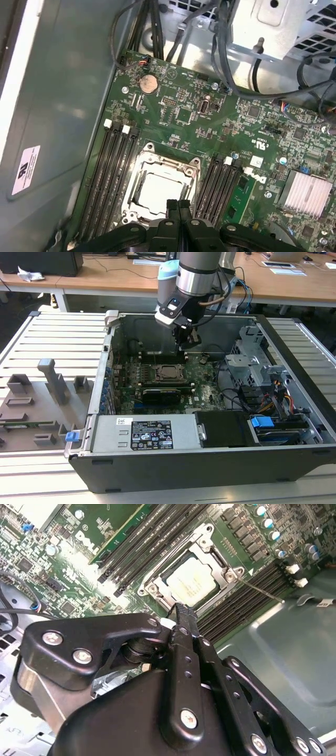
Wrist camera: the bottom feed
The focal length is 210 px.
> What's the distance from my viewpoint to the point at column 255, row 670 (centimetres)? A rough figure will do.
About 21 cm.
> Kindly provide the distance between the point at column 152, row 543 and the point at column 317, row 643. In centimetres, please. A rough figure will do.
About 18 cm.
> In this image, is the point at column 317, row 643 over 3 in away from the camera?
Yes.
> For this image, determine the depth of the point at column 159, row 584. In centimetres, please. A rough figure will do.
About 22 cm.
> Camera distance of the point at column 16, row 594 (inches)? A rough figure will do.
About 9 in.
